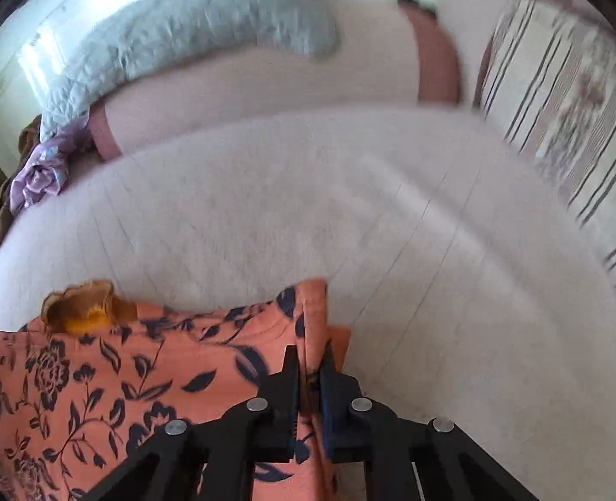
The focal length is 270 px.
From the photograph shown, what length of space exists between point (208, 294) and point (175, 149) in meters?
0.28

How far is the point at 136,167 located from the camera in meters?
0.33

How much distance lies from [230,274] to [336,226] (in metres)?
0.09

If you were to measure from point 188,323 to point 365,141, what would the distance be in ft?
0.85

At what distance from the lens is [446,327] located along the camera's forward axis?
0.490ft

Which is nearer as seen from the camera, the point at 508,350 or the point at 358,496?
the point at 358,496

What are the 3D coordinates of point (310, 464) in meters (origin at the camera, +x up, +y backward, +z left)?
(-0.095, -0.091, -0.001)

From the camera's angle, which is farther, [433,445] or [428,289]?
[428,289]

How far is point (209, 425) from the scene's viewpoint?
0.207 feet

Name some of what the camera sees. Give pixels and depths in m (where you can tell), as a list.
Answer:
- garment (128, 379): 0.134 m
- striped pillow (569, 107)

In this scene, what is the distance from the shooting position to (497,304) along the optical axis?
6.02 inches

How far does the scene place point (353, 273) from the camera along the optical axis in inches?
7.15

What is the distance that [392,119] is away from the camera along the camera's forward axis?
1.061ft

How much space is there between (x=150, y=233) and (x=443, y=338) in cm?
26.5

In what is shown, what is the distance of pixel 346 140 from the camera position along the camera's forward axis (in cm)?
28.8

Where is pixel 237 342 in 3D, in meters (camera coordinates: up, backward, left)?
(-0.052, -0.142, 0.041)

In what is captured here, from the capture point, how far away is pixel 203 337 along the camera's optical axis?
0.485 ft

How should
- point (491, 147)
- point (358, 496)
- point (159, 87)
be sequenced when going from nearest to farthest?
point (358, 496) → point (491, 147) → point (159, 87)
